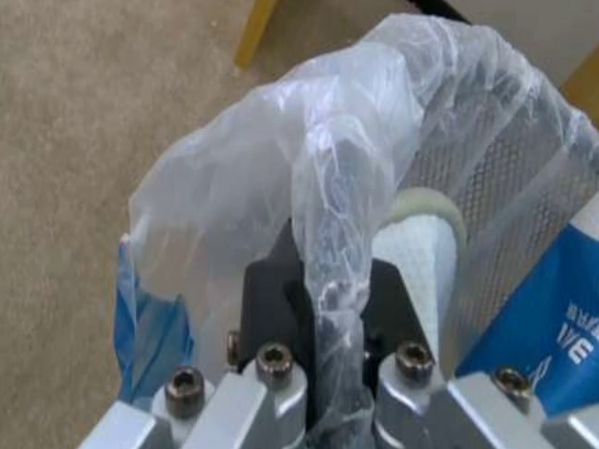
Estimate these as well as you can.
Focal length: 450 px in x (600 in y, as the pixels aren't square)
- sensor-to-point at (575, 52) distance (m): 1.295
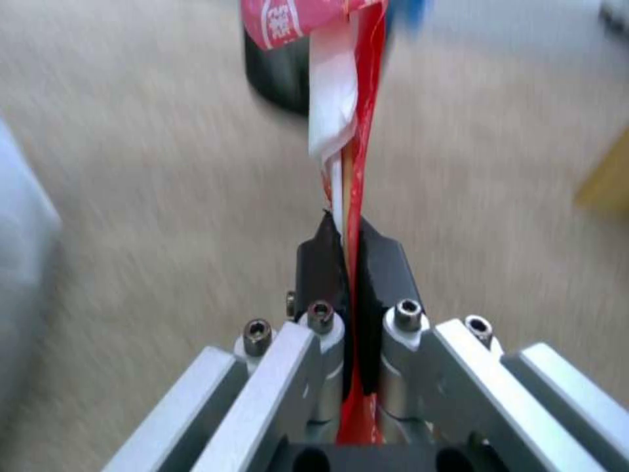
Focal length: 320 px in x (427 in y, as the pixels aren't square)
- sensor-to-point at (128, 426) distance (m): 0.316
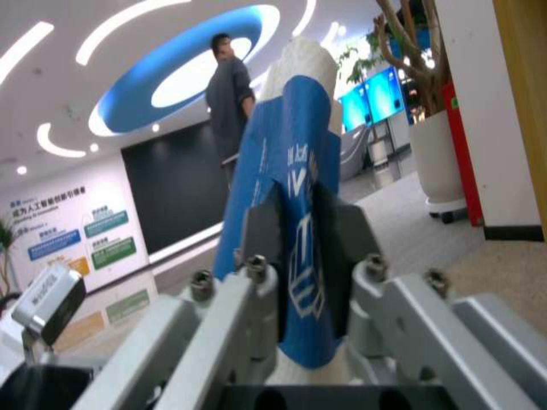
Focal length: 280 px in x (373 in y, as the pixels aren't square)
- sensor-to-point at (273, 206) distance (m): 0.106
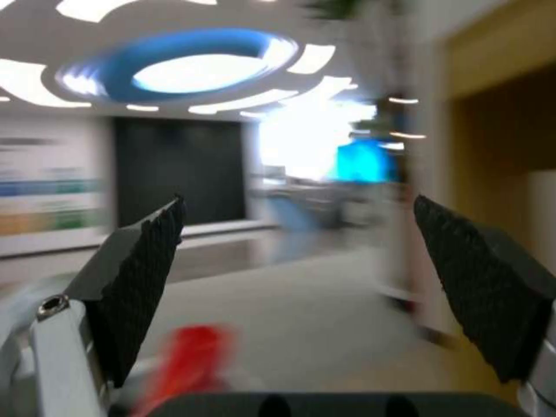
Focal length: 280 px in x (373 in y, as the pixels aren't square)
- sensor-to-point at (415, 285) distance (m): 1.803
